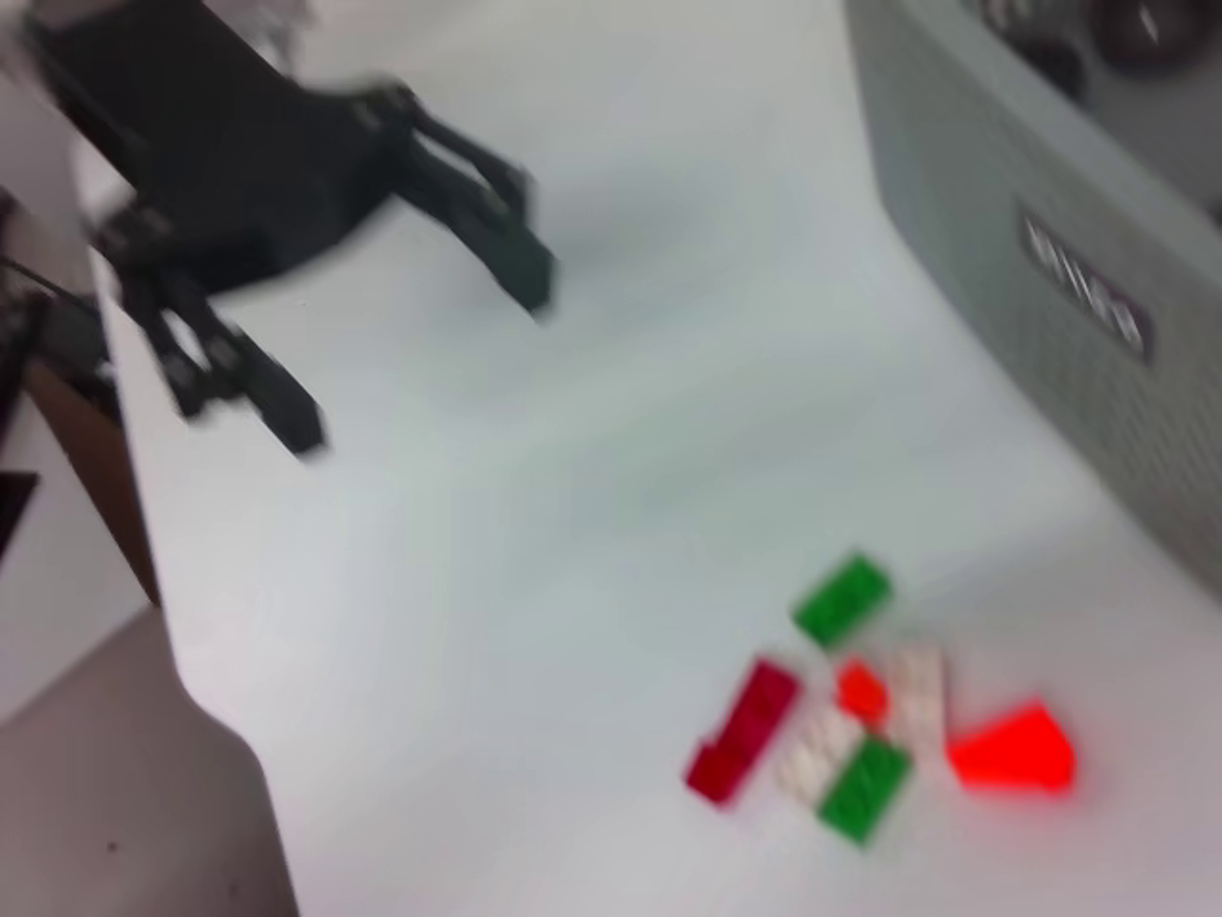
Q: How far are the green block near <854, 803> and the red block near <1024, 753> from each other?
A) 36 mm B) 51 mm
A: B) 51 mm
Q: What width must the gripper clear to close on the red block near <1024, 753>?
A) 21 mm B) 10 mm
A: A) 21 mm
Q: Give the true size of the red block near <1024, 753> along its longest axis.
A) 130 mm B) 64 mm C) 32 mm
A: C) 32 mm
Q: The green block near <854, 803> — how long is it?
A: 29 mm.
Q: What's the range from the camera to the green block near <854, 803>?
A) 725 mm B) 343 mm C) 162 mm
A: B) 343 mm
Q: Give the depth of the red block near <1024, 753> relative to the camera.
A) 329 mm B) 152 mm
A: A) 329 mm
